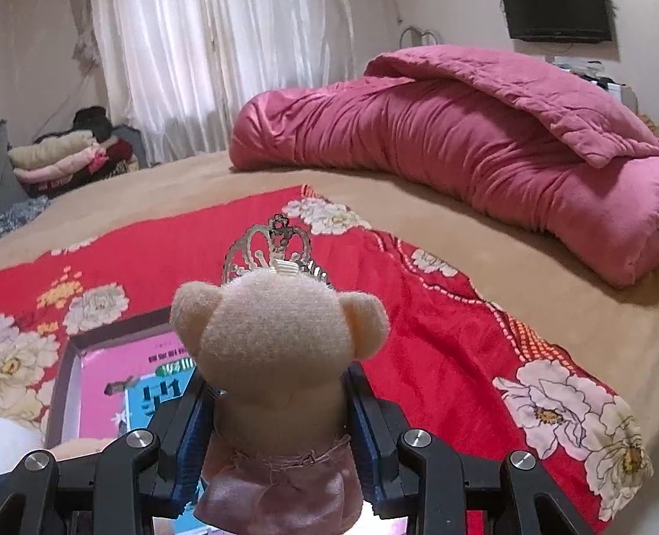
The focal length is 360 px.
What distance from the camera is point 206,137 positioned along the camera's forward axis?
8.651ft

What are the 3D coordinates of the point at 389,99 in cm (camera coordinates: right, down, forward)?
(15.3, -39.8, 78.2)

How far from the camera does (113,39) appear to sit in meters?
1.940

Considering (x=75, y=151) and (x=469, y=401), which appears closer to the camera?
(x=469, y=401)

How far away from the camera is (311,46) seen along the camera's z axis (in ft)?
8.893

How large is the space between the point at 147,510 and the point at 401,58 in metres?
0.857

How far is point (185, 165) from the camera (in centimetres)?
145.5

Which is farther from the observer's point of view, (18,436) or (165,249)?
(165,249)

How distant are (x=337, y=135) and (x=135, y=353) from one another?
797mm

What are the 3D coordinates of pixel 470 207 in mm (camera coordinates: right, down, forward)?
(274, -115, 649)

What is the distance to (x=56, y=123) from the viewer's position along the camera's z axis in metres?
1.993

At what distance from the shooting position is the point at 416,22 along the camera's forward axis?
2.656 m

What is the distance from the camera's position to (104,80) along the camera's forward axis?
2107 millimetres

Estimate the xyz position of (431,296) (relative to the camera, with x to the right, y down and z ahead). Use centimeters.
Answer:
(11.2, 3.1, 38.0)

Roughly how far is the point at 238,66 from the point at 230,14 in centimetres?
48.6

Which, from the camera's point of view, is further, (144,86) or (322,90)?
(144,86)

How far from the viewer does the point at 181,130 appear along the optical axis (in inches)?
99.01

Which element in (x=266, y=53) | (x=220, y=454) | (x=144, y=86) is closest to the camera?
(x=220, y=454)

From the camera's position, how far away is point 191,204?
0.831 metres

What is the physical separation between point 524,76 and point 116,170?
6.512ft

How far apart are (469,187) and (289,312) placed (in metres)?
0.602

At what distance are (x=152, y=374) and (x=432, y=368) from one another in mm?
248

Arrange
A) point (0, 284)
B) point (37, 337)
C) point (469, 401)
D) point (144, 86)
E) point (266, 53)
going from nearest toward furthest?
point (469, 401) < point (37, 337) < point (0, 284) < point (144, 86) < point (266, 53)
